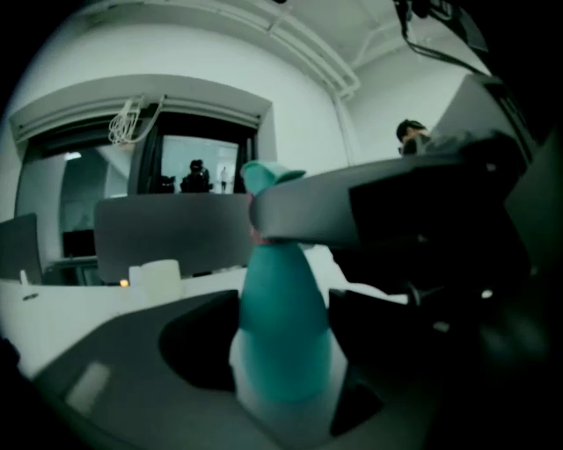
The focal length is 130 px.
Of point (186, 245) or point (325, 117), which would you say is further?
point (325, 117)

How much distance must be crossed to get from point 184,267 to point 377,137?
2.182 meters

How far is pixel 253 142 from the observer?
923 millimetres

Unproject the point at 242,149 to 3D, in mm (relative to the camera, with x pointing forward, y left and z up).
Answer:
(993, 340, 634)

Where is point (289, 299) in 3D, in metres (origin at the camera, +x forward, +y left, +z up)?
(0.068, -0.004, -0.041)

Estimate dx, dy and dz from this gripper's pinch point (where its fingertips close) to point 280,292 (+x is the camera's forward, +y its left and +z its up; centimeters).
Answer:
(-4.2, 1.0, 1.7)

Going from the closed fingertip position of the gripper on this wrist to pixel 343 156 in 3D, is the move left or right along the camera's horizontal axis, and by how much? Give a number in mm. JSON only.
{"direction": "right", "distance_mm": 695}

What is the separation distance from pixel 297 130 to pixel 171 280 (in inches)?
44.22

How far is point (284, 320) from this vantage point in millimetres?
66

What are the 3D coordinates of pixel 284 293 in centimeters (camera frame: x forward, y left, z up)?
(6.8, -0.1, -3.7)

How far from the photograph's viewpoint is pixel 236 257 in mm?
402

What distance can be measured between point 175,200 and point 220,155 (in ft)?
2.690

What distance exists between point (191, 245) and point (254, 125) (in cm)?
99.7

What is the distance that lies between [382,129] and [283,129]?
1.448m

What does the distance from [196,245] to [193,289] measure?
12.3 centimetres

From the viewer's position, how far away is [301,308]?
68 millimetres

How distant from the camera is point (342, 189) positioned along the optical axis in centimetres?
4.6

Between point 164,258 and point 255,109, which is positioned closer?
point 164,258

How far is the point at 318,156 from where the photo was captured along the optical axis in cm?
102.6

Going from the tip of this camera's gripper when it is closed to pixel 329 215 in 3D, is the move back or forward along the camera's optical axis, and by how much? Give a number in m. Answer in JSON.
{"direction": "back", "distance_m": 0.061}

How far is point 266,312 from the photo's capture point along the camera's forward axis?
0.069m

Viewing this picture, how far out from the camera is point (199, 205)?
0.344m

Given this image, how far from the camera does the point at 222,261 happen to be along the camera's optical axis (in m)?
0.378

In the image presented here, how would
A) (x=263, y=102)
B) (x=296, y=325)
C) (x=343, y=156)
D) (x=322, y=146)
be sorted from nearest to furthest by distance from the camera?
(x=296, y=325)
(x=263, y=102)
(x=322, y=146)
(x=343, y=156)

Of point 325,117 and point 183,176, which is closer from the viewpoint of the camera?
point 183,176

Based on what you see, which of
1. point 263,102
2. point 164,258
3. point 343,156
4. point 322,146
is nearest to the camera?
point 164,258

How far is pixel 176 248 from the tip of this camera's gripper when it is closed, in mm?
364
